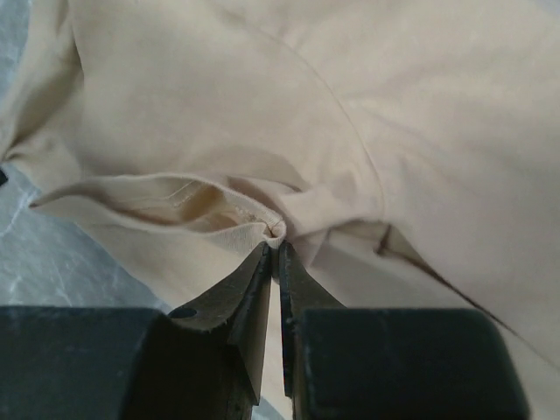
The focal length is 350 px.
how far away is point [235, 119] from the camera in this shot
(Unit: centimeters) 17.3 cm.
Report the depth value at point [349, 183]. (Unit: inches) 5.8 in.
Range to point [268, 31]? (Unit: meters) 0.156 m.
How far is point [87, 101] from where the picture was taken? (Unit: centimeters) 20.7 cm.
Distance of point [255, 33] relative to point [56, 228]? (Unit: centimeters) 20.9 cm.
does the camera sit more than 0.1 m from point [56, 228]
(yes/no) Yes.
